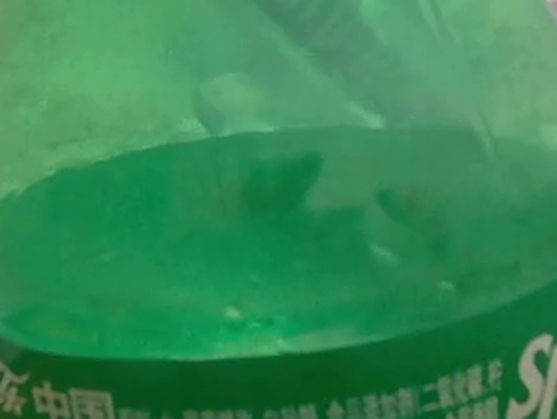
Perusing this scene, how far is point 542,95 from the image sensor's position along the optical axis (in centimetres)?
6.2

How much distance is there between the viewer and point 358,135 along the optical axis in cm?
5.5

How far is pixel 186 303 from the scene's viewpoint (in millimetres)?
55

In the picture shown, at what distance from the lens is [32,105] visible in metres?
0.060

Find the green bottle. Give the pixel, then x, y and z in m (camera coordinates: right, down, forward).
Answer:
(283, 190), at (0.000, -0.001, 0.055)

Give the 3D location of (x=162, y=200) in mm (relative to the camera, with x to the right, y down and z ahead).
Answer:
(-8, -1, 56)

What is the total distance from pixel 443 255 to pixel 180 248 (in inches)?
0.73

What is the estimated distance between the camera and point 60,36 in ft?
0.199

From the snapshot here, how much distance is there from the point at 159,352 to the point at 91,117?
0.018 meters

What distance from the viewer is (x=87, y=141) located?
0.058 meters

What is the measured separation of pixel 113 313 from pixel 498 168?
3.0 cm

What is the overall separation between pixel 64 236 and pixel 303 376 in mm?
20

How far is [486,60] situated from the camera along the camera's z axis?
60 mm

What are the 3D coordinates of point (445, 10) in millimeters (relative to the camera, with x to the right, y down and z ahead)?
(13, -16, 60)

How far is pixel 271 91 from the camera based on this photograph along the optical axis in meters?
0.056
